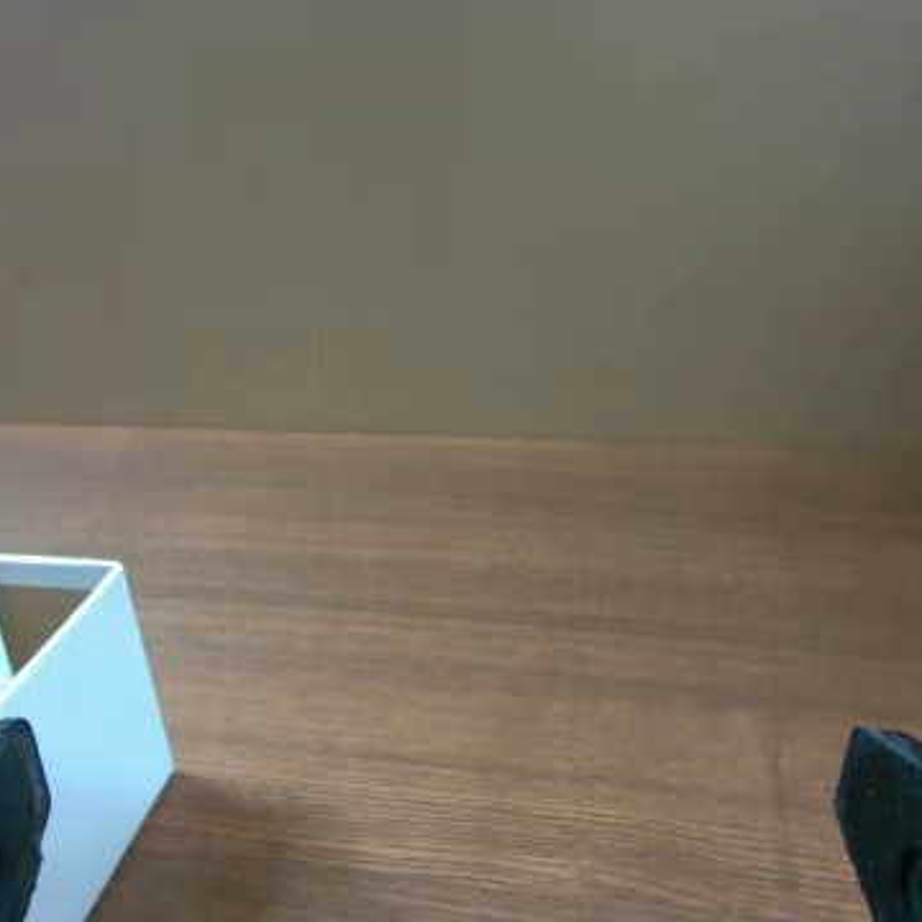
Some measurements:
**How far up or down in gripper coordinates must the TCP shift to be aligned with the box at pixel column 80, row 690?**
down: 11.1 centimetres

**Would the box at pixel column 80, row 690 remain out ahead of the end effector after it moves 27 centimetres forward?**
no

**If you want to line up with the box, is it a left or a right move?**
left

